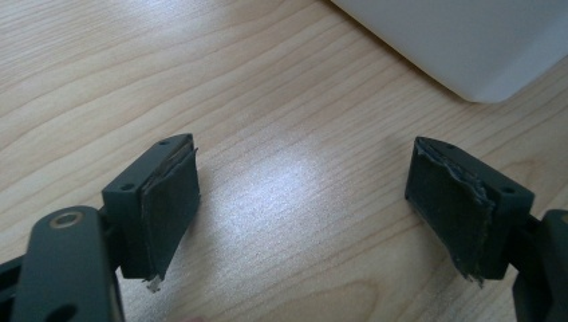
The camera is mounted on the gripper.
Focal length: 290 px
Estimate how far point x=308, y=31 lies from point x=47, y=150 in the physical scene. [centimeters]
12.3 cm
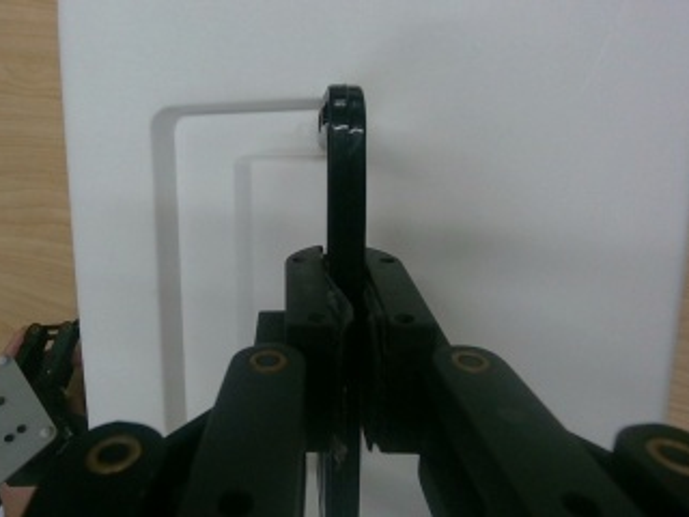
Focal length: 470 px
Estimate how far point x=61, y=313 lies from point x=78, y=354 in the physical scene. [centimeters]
7.6 cm
